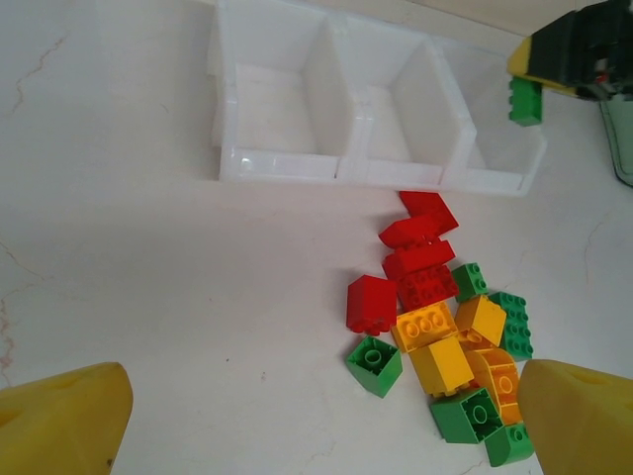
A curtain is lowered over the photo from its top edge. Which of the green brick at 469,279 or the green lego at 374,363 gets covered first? the green brick
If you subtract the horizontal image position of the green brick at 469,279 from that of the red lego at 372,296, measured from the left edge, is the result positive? no
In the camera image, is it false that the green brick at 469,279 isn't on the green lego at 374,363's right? yes
